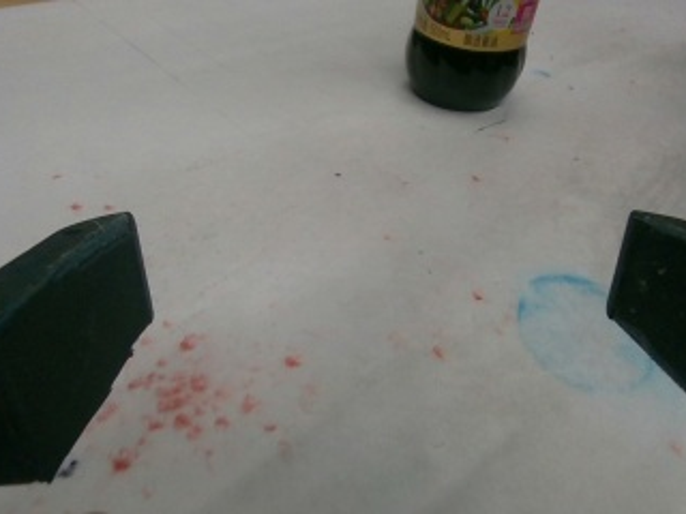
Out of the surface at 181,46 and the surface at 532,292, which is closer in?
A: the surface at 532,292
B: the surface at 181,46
A
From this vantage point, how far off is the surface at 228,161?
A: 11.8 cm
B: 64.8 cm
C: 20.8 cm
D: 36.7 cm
C
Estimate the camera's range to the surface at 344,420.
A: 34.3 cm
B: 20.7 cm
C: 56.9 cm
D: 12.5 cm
D
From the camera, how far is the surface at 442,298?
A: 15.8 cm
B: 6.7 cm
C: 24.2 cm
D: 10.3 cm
A
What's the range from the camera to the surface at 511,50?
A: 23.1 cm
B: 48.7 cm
A
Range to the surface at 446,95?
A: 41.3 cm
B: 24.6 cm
B
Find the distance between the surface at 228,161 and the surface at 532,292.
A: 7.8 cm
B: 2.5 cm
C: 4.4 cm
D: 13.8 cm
D
